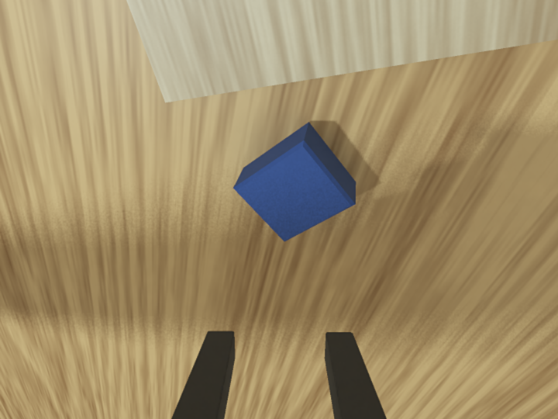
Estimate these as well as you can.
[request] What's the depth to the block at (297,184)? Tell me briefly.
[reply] I'd estimate 15.0cm.
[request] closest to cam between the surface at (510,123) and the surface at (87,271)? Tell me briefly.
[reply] Closer: the surface at (510,123)
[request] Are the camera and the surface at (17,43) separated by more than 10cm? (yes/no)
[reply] Yes
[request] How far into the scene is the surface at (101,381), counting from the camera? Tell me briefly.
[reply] I'd say 32.0cm.
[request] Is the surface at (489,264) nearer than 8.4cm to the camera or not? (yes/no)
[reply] No
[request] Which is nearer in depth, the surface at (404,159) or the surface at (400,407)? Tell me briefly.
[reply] The surface at (404,159) is closer.
